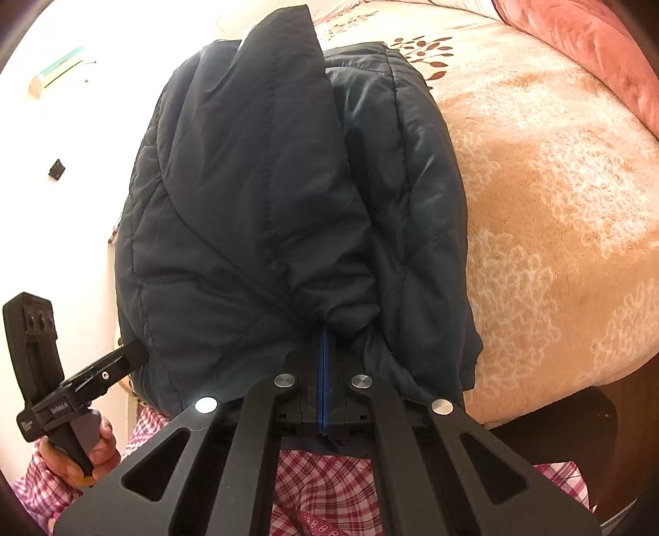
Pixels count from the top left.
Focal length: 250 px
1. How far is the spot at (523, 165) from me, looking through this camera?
126mm.
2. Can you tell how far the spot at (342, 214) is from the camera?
98mm.
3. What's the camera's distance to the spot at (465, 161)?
151mm.
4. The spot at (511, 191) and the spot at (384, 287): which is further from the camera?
The spot at (511, 191).
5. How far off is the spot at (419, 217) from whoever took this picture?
86mm.
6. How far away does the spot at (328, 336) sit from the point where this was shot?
103mm.
